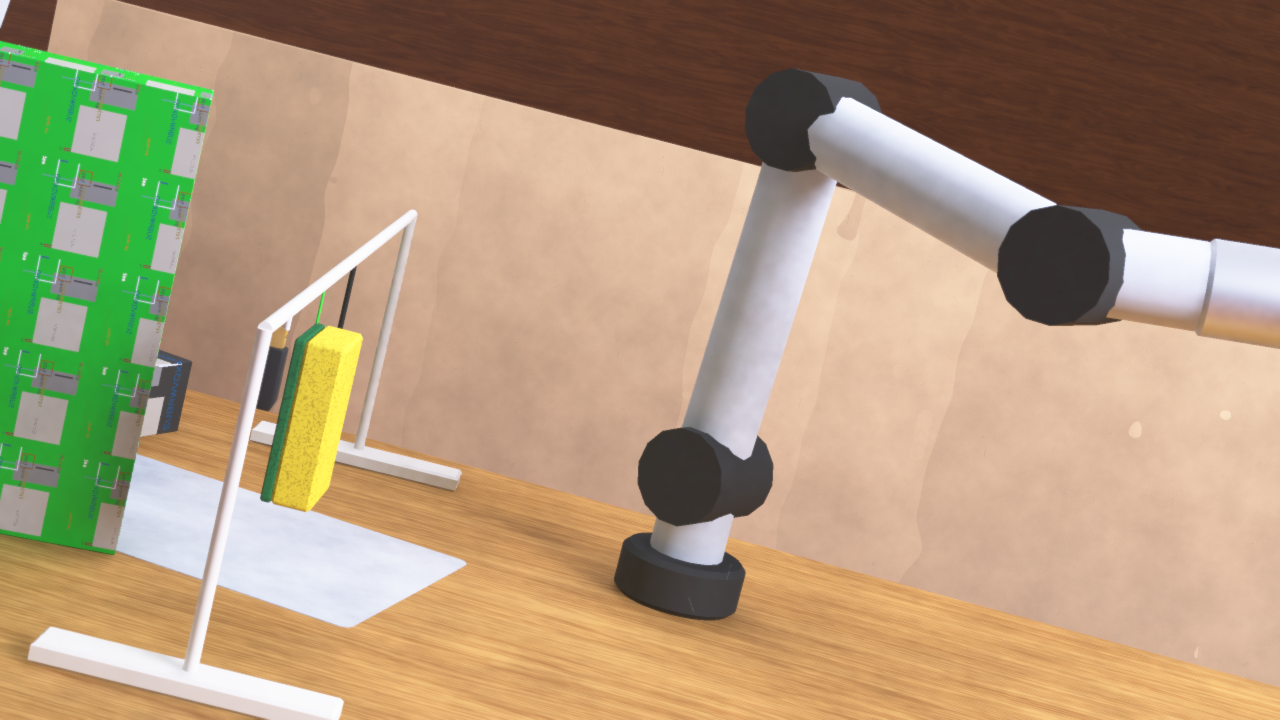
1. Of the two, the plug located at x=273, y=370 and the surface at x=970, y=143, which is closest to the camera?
plug located at x=273, y=370
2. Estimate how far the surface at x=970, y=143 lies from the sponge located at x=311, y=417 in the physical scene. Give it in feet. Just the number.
14.4
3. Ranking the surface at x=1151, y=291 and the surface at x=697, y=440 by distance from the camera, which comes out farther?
surface at x=697, y=440
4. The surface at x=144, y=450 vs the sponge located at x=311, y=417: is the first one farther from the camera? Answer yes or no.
yes
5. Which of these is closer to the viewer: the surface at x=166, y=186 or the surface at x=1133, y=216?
surface at x=166, y=186
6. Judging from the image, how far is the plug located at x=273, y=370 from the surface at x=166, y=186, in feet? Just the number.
0.6
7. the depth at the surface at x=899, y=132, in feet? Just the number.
4.6
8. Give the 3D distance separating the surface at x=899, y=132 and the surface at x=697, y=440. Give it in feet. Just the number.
0.8
